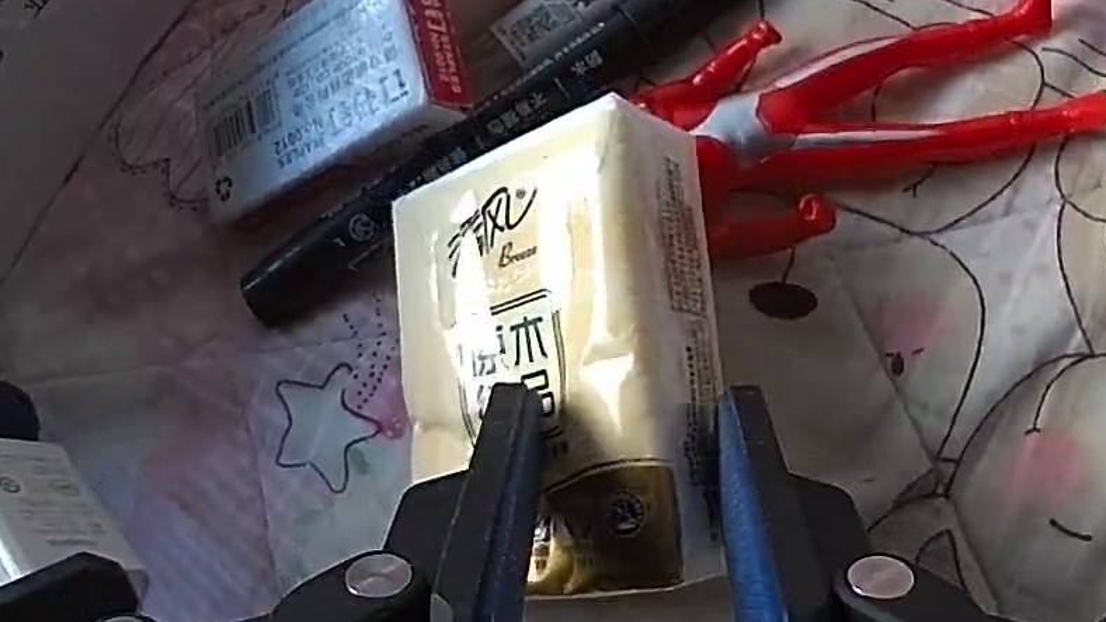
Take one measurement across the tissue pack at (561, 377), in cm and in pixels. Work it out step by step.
Actual size ≈ 7.2 cm
Edge pixels: (538, 128), (582, 590)
Size in pixels = √((582 - 538)² + (590 - 128)²) = 464 px
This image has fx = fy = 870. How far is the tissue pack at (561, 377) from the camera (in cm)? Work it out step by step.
Distance = focal length × actual size / size in pixels = 870 × 7.2 / 464 = 13.5 cm
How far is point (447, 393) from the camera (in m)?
0.14
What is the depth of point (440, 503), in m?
0.10
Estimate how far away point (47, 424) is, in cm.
18.7
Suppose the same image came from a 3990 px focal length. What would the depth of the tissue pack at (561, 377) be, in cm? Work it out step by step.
Distance = focal length × actual size / size in pixels = 3990 × 7.2 / 464 = 61.9 cm
